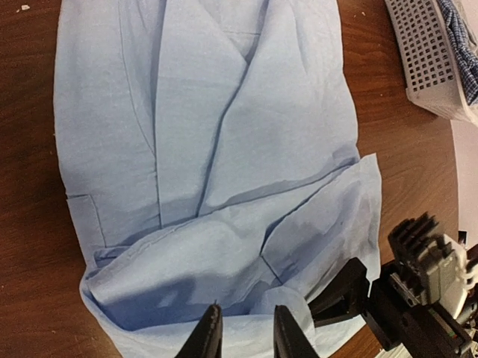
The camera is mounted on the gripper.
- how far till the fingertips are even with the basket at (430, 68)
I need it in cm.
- It's 25.8 cm.
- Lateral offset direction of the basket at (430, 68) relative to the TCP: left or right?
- Right for the basket at (430, 68).
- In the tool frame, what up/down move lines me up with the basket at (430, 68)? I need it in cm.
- You'd move 13.2 cm up.
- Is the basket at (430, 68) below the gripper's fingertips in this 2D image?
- No.
